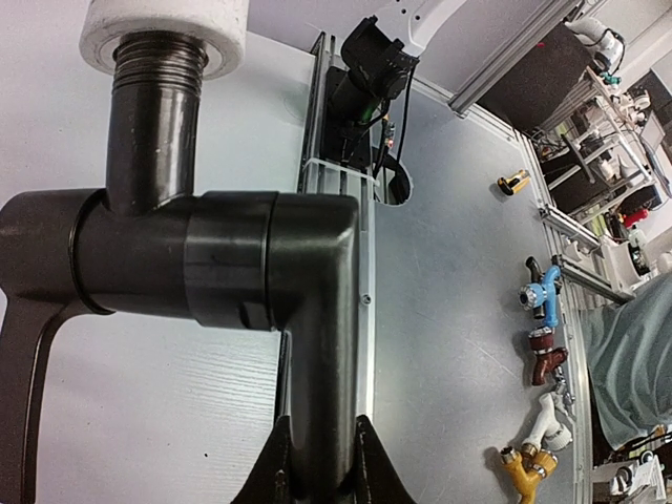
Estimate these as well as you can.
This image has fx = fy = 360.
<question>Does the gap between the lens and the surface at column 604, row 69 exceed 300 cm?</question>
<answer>no</answer>
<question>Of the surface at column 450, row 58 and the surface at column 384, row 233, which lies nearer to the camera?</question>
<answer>surface at column 384, row 233</answer>
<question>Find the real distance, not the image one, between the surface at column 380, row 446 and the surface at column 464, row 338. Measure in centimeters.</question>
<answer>40.6</answer>
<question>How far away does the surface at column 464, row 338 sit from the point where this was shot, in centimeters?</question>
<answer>43.1</answer>
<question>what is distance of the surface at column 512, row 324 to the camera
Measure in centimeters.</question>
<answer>48.4</answer>
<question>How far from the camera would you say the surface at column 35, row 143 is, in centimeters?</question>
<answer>29.5</answer>
